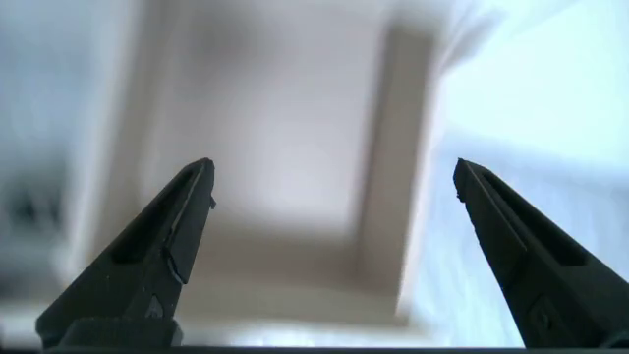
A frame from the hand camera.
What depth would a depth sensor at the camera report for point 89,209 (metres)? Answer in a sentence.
From the viewpoint of this photo, point 89,209 is 0.293 meters away.
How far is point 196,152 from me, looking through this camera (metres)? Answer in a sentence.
Point 196,152 sits 0.434 meters from the camera.
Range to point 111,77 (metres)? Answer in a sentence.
The range from the camera to point 111,77 is 0.304 meters.
